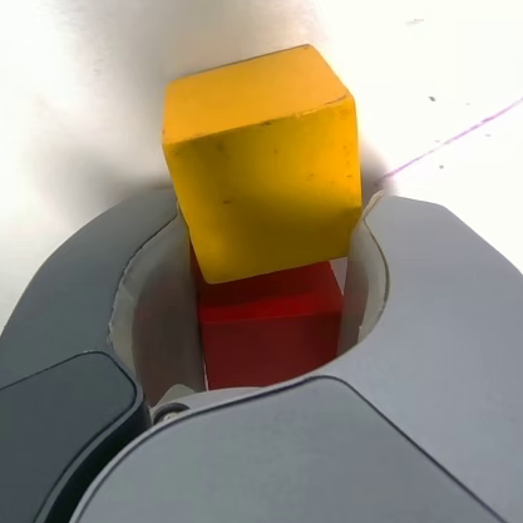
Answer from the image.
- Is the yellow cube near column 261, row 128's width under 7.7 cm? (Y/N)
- Y
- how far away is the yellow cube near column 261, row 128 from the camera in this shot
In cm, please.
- The distance between the lens and the yellow cube near column 261, row 128 is 9.4 cm.
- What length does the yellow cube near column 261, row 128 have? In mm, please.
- The object referred to as the yellow cube near column 261, row 128 is roughly 53 mm long.
